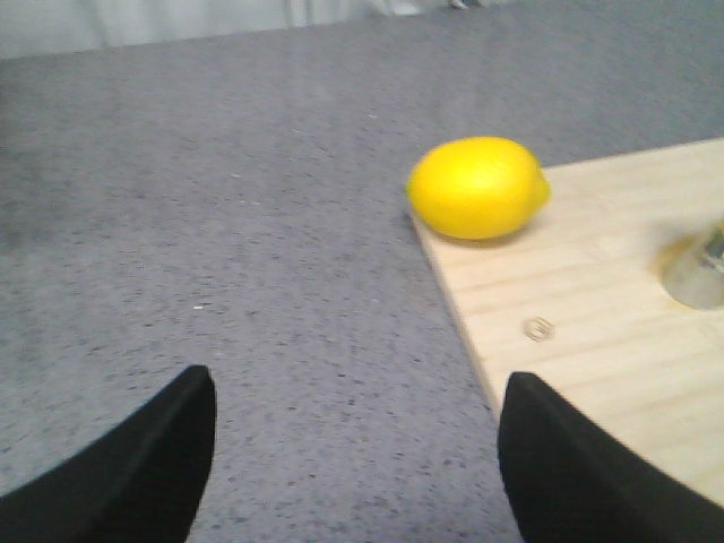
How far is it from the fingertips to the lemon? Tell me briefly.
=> Looks like 23.8 centimetres.
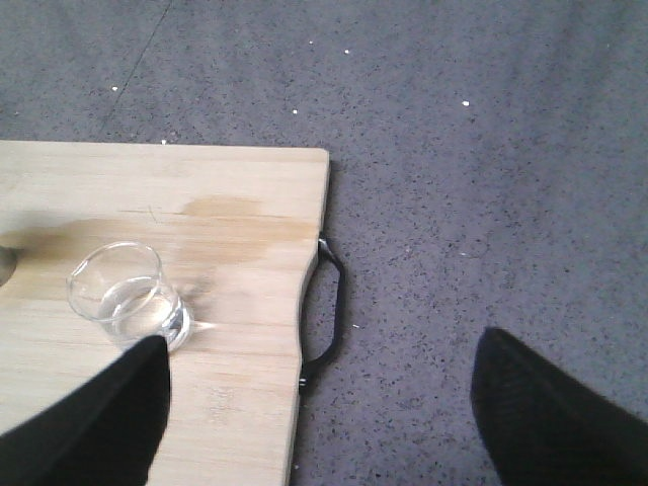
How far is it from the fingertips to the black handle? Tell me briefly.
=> Looks like 18.5 centimetres.
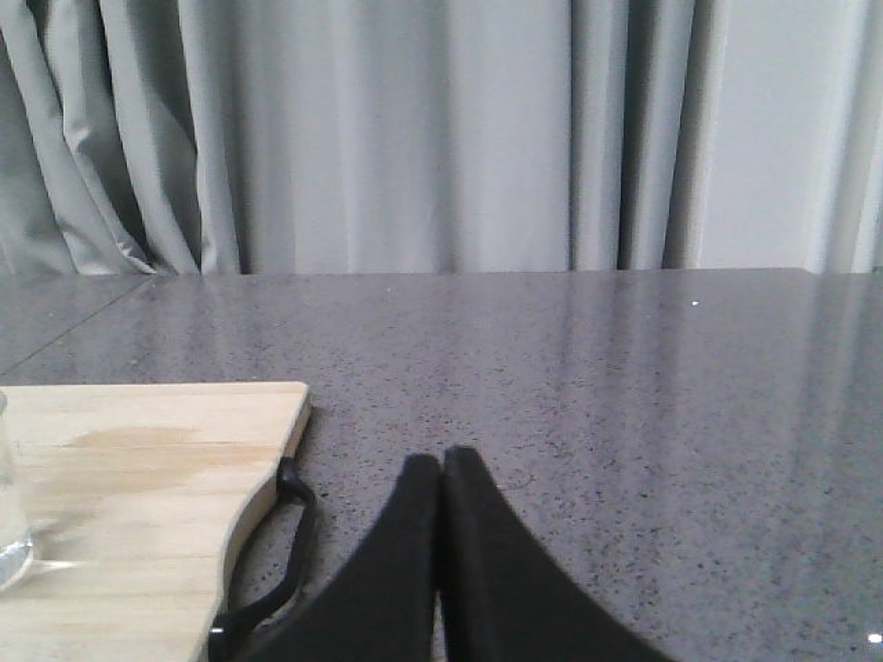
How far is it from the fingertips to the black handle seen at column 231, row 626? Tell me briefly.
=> Looks like 14.5 centimetres.
